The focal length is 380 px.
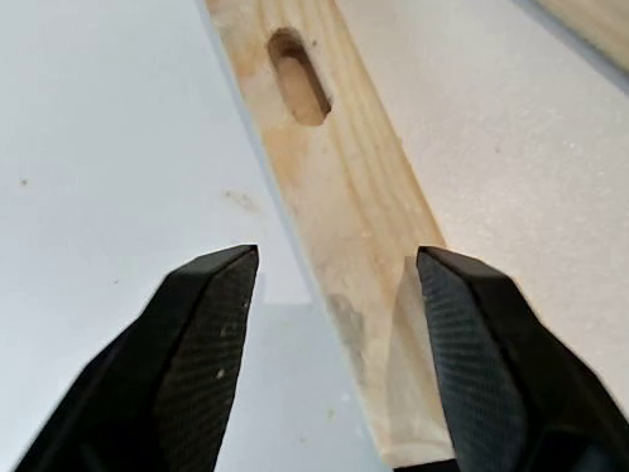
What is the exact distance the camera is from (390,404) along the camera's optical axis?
0.327 ft

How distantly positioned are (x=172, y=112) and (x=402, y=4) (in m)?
0.086

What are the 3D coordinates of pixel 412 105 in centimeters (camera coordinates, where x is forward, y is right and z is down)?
(12.3, 3.2, -4.2)

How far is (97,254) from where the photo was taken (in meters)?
0.135

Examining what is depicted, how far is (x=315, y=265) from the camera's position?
0.356 ft

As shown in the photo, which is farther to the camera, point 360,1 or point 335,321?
point 360,1

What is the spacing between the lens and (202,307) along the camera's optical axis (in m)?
0.069

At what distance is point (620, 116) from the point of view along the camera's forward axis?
0.366 ft

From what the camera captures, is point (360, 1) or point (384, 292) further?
point (360, 1)

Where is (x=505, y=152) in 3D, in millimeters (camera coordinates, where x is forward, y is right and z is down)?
(116, 59, -26)

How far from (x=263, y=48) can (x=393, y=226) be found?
0.227 ft

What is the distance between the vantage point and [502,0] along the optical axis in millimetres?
123

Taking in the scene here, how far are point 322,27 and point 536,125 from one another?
0.072 metres

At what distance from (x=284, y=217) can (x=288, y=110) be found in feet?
0.108

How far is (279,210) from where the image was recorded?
125 mm

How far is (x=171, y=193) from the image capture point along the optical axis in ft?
0.438

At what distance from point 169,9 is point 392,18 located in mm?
80

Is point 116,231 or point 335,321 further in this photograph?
point 116,231

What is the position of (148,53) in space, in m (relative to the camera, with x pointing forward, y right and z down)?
(0.143, -0.059, -0.065)

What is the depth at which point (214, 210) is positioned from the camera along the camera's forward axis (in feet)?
0.425
